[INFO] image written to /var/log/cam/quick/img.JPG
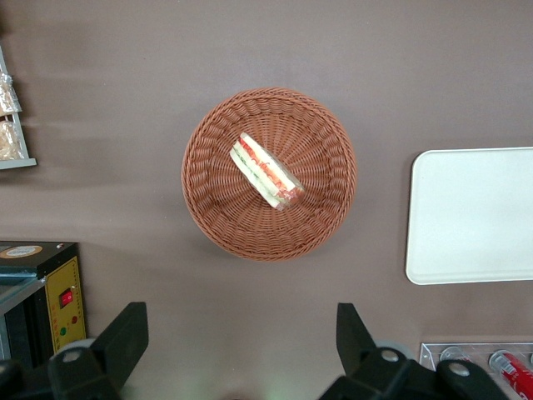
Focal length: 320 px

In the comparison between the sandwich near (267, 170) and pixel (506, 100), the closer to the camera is the sandwich near (267, 170).
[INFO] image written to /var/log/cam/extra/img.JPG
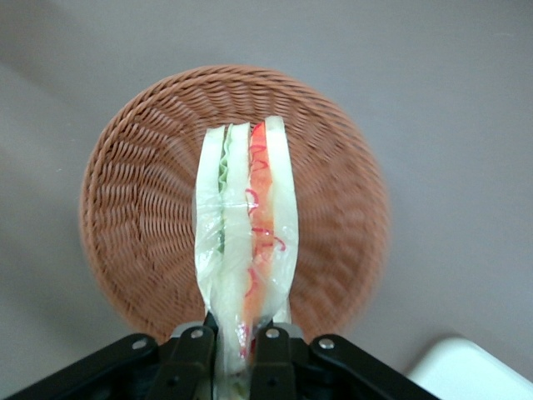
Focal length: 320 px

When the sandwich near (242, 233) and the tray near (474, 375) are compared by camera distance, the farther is the tray.
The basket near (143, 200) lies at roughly 0.349 m from the camera.
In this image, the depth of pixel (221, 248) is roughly 0.139 m.
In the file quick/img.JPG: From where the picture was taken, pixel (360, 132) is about 0.585 m away.
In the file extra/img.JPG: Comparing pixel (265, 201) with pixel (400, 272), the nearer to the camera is pixel (265, 201).
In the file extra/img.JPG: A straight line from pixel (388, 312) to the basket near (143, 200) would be 0.298 m long.
